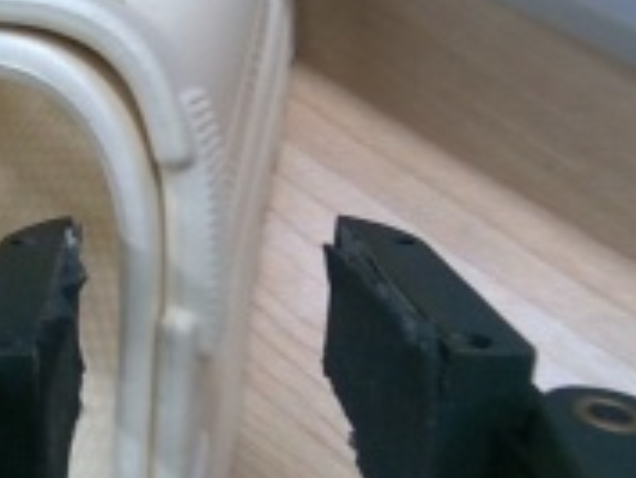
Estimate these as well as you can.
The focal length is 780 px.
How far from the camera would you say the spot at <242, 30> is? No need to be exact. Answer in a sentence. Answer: The range from the camera to the spot at <242, 30> is 15 centimeters.
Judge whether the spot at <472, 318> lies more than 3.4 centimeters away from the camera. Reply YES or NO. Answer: YES
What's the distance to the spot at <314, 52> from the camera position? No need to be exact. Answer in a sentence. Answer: From where the picture was taken, the spot at <314, 52> is about 22 centimeters away.
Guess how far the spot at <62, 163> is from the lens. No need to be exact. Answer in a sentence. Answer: Looking through the camera, the spot at <62, 163> is about 19 centimeters away.
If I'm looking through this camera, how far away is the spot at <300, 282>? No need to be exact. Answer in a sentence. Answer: From the lens, the spot at <300, 282> is about 19 centimeters away.
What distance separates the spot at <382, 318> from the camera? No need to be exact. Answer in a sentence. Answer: The scene depth at the spot at <382, 318> is 9 centimeters.
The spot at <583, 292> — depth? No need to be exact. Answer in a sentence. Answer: Measured from the camera, the spot at <583, 292> is 19 centimeters away.
